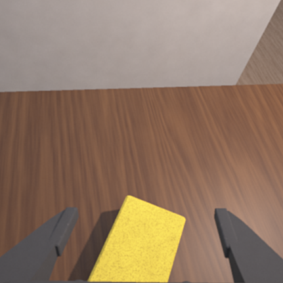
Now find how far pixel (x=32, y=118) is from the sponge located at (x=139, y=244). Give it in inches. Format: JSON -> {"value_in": 8.5}
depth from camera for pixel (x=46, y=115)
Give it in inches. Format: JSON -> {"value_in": 14.1}
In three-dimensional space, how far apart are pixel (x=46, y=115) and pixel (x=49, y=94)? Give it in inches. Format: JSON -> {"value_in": 1.5}
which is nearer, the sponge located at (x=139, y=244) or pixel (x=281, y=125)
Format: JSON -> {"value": "sponge located at (x=139, y=244)"}
